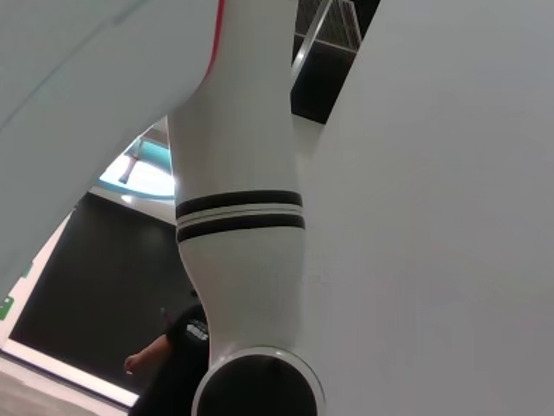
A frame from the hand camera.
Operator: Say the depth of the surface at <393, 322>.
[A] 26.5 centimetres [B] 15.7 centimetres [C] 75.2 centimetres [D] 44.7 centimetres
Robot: C
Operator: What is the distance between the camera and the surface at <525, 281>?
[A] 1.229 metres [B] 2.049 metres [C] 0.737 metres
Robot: C
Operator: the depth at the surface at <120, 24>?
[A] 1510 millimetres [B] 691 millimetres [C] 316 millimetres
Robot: C
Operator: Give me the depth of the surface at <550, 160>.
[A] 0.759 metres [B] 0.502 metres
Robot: A
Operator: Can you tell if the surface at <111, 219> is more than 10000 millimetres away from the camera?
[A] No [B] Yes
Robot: A
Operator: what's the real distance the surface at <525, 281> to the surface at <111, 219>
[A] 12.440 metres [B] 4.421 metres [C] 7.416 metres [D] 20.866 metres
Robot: B
